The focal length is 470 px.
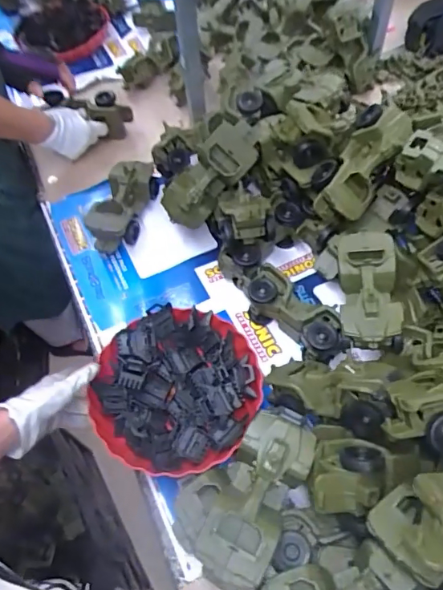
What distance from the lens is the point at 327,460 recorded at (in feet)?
1.683

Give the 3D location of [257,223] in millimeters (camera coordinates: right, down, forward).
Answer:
(54, -109, 708)

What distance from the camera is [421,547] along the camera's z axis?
359mm

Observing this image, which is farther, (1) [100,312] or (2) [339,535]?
(1) [100,312]

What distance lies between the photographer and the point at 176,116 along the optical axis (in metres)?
1.028

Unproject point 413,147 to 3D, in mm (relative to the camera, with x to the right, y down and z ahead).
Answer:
(276, -212, 670)

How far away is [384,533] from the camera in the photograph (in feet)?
1.410

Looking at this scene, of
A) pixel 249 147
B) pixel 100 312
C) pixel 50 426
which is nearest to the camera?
pixel 50 426

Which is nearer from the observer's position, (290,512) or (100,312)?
(290,512)

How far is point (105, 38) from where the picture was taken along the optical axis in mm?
1160

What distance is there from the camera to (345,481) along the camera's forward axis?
1.599 ft

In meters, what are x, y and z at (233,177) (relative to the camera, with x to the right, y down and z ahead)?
(0.018, -0.185, 0.735)

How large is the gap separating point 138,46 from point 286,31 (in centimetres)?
36.3

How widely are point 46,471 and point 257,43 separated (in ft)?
3.563

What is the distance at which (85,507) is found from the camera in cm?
104.5

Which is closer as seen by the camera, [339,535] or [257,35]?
[339,535]

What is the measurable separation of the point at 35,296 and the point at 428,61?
1.078 meters

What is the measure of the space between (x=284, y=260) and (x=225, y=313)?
0.160 metres

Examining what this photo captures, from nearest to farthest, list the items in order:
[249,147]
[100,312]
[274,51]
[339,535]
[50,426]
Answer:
1. [339,535]
2. [50,426]
3. [249,147]
4. [100,312]
5. [274,51]

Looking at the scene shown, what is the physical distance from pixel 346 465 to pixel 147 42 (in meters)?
1.061

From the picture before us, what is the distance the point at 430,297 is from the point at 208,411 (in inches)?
15.06

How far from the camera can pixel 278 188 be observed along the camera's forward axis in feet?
2.715

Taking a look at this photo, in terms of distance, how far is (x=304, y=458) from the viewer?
0.509 meters
